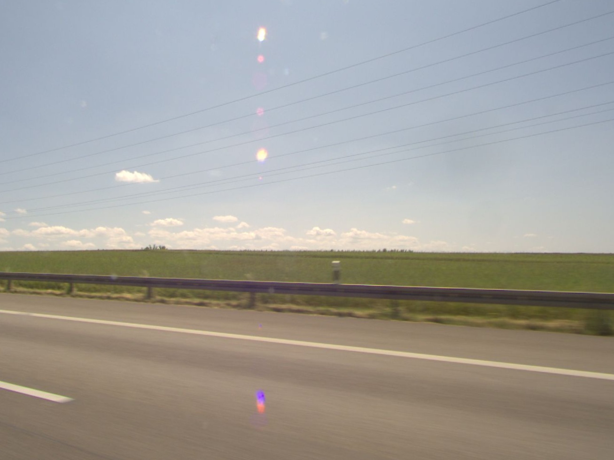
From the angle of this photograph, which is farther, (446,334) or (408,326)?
(408,326)

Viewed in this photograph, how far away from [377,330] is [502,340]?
7.14 feet

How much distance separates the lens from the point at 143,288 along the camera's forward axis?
49.1 feet

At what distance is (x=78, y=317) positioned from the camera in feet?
33.6

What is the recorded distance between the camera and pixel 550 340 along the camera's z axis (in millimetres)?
8571

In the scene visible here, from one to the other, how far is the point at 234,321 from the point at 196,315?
1466 millimetres

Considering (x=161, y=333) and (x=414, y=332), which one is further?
(x=414, y=332)

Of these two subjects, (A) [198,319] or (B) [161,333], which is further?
(A) [198,319]

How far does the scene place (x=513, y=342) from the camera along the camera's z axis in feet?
26.7

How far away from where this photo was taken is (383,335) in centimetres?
864

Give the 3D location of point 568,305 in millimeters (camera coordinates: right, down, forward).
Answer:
(5091, 1444, 9646)

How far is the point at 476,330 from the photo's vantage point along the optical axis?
9.48 m

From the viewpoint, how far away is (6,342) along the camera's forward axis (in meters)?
7.30

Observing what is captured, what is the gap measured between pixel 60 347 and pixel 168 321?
3033mm

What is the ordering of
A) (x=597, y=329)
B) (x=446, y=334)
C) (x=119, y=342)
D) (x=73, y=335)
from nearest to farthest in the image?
(x=119, y=342)
(x=73, y=335)
(x=446, y=334)
(x=597, y=329)

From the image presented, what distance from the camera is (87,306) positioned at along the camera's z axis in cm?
1252

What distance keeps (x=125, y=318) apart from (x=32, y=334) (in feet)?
8.11

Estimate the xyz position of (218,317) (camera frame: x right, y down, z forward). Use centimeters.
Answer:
(-211, 199, 1067)

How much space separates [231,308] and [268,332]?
3935 mm

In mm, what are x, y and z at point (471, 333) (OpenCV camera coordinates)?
(3088, 1893, 9098)

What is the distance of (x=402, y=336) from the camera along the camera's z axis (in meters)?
8.56

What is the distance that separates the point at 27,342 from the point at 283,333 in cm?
451

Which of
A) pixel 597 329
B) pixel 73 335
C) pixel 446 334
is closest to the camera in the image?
pixel 73 335
